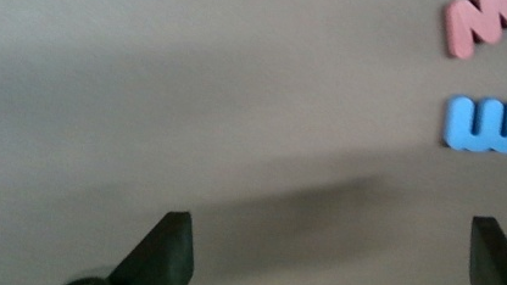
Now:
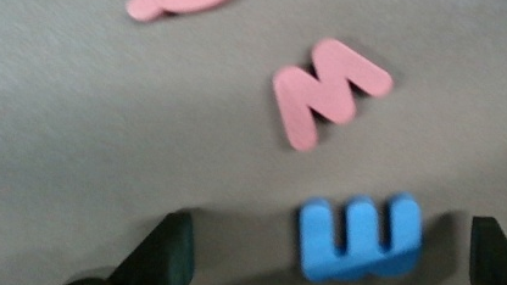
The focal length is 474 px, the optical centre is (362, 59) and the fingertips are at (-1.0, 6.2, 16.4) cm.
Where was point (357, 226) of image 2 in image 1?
[488, 116]
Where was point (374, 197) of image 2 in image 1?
[502, 99]
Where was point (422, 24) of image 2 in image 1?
out of view
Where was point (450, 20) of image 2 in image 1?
out of view
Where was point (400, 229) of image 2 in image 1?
out of view
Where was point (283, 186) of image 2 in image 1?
[442, 82]
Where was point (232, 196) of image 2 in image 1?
[407, 84]
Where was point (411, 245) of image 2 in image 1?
out of view
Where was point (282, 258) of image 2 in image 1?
[433, 131]
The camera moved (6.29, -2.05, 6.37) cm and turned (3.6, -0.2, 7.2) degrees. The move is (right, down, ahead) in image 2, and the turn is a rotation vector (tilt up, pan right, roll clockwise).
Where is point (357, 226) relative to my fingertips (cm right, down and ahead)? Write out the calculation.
In image 1: (488, 116)
Lens distortion: small
With the camera's turn undone = (488, 116) rotated by (-3.6, 0.2, -7.2) degrees = (499, 130)
Disparity in x = 499 - 357 = 142 px
Pixels from centre = 499 - 362 = 137 px
Depth = (focal length * move right - pixels from centre * move ahead) / disparity = (474 * 6.29 - 137 * 6.37) / 142 = (2981.46 - 872.69) / 142 = 2108.77 / 142 = 14.9 cm
Right of the camera = (x - centre x) * depth / focal length = (357 - 362) * 14.9 / 474 = -0.2 cm
Down from the camera = (y - centre y) * depth / focal length = (226 - 59) * 14.9 / 474 = 5.2 cm
From the fingertips = (right, down, depth) - fingertips = (-0.2, 5.2, 14.9) - (-1.0, 6.2, 16.4) = (0.8, -1.0, -1.5) cm
Between the fingers? maybe
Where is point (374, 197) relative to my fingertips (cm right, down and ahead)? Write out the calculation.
In image 1: (502, 99)
Lens distortion: small
With the camera's turn undone = (502, 99) rotated by (-3.6, 0.2, -7.2) degrees = (510, 111)
Disparity in x = 510 - 374 = 136 px
Pixels from centre = 510 - 362 = 148 px
Depth = (focal length * move right - pixels from centre * move ahead) / disparity = (474 * 6.29 - 148 * 6.37) / 136 = (2981.46 - 942.76) / 136 = 2038.7 / 136 = 15.0 cm
Right of the camera = (x - centre x) * depth / focal length = (374 - 362) * 15.0 / 474 = 0.4 cm
Down from the camera = (y - centre y) * depth / focal length = (197 - 59) * 15.0 / 474 = 4.4 cm
From the fingertips = (right, down, depth) - fingertips = (0.4, 4.4, 15.0) - (-1.0, 6.2, 16.4) = (1.4, -1.8, -1.4) cm
Between the fingers? no
